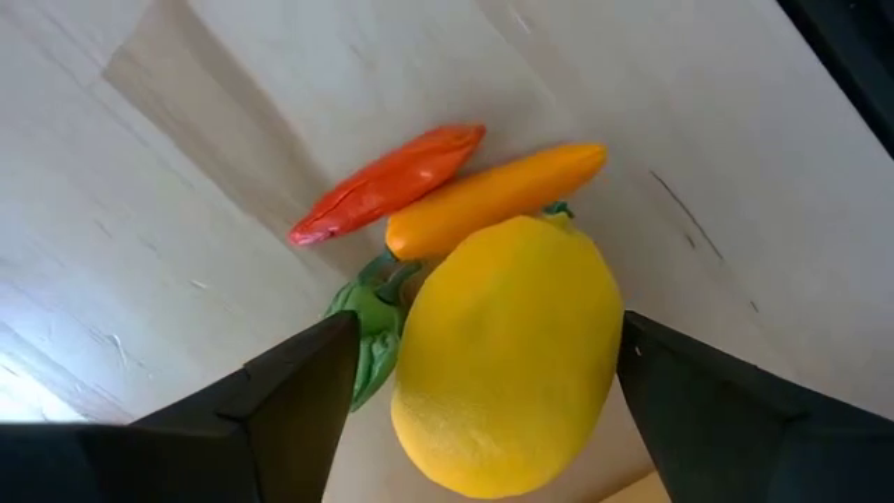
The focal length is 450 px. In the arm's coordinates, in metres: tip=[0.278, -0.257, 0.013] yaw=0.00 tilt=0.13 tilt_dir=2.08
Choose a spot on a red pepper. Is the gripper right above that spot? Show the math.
Red pepper: at (421, 165)
Going straight down, the gripper lands at: (491, 333)
Gap right in the picture ≈ -0.018 m
Gap up in the picture ≈ 0.040 m
Picture right, in the arm's axes = (cos(yaw), sin(yaw)) = (cos(0.00), sin(0.00)) = (1.000, 0.000)
Picture up, in the arm's axes = (-sin(yaw), cos(yaw)) = (0.000, 1.000)
Move = gap right × picture right + gap up × picture up = -0.018 × (1.000, 0.000) + 0.040 × (0.000, 1.000) = (-0.018, 0.040) m
New position = tip + move = (0.278, -0.257) + (-0.018, 0.040) = (0.260, -0.217) m
Length of the move = √((-0.018)² + 0.040²) = 0.044 m
Lined up (within 0.02 m)? 0.044 ≥ 0.02, so no
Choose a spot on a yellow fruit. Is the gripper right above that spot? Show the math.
Yellow fruit: at (510, 343)
Going straight down, the gripper lands at: (491, 333)
Gap right in the picture ≈ 0.003 m
Gap up in the picture ≈ 0.005 m (measured in the arm's xy plane; from this camera angle, the point appears below the landing spot)
Picture right, in the arm's axes = (cos(yaw), sin(yaw)) = (cos(0.00), sin(0.00)) = (1.000, 0.000)
Picture up, in the arm's axes = (-sin(yaw), cos(yaw)) = (0.000, 1.000)
Move = gap right × picture right + gap up × picture up = 0.003 × (1.000, 0.000) + 0.005 × (0.000, 1.000) = (0.003, 0.005) m
New position = tip + move = (0.278, -0.257) + (0.003, 0.005) = (0.281, -0.252) m
Length of the move = √(0.003² + 0.005²) = 0.006 m
Lined up (within 0.02 m)? 0.006 < 0.02, so yes
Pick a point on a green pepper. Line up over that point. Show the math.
Green pepper: at (368, 298)
Going straight down, the gripper lands at: (491, 333)
Gap right in the picture ≈ -0.033 m
Gap up in the picture ≈ 0.005 m
Picture right, in the arm's axes = (cos(yaw), sin(yaw)) = (cos(0.00), sin(0.00)) = (1.000, 0.000)
Picture up, in the arm's axes = (-sin(yaw), cos(yaw)) = (0.000, 1.000)
Move = gap right × picture right + gap up × picture up = -0.033 × (1.000, 0.000) + 0.005 × (0.000, 1.000) = (-0.033, 0.005) m
New position = tip + move = (0.278, -0.257) + (-0.033, 0.005) = (0.245, -0.252) m
Length of the move = √((-0.033)² + 0.005²) = 0.033 m
Lined up already (within 0.02 m)? 0.033 ≥ 0.02, so no
